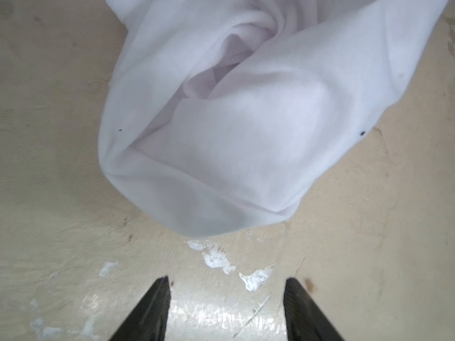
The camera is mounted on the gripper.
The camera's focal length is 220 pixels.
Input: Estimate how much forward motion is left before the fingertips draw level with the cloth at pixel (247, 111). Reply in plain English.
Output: Looking down the gripper's axis, the fingertips are behind the cloth at pixel (247, 111) by 3.2 centimeters.
